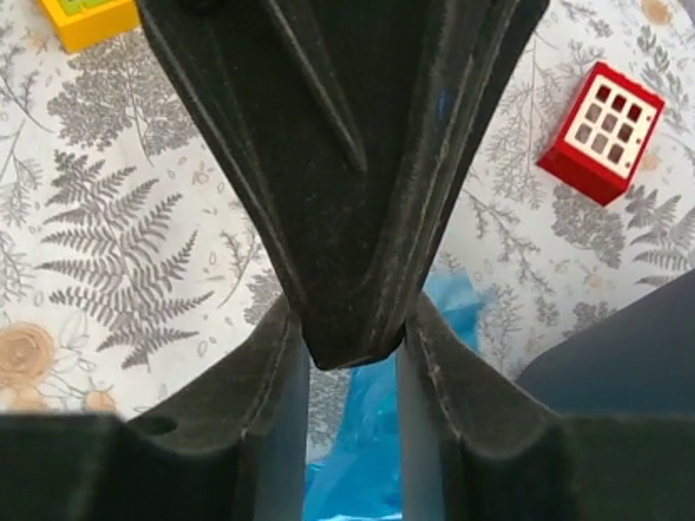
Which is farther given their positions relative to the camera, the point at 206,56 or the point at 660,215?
the point at 660,215

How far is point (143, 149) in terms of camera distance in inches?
17.97

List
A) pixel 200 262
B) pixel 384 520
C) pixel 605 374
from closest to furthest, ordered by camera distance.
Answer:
pixel 605 374 → pixel 384 520 → pixel 200 262

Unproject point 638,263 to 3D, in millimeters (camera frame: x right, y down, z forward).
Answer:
(222, 2, 496)

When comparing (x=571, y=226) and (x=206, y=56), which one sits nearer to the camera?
(x=206, y=56)

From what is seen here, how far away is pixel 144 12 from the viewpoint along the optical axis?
113 millimetres

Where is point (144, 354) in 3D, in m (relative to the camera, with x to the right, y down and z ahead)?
(-0.126, 0.058, 0.416)

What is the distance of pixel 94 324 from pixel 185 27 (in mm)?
336

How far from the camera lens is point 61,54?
46.8cm

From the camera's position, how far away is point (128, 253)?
43.3cm

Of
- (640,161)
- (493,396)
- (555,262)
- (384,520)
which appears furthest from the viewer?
(640,161)

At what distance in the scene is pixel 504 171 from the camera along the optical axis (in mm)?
501

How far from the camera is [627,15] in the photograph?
0.573 metres

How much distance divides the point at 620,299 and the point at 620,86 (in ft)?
0.548

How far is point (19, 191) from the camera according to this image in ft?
1.421

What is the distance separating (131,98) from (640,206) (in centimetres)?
39.7

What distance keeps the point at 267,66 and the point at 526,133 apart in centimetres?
43.3

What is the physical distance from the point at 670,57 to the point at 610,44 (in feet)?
0.193

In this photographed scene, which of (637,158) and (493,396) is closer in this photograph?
(493,396)

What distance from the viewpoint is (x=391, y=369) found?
43.8 cm

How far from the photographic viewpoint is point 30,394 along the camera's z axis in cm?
39.9

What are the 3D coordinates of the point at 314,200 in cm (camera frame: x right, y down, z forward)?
(-0.6, -1.1, 11.7)

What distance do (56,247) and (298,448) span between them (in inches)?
14.62
